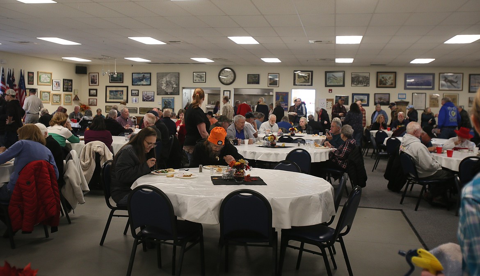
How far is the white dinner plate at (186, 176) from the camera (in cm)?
419.1
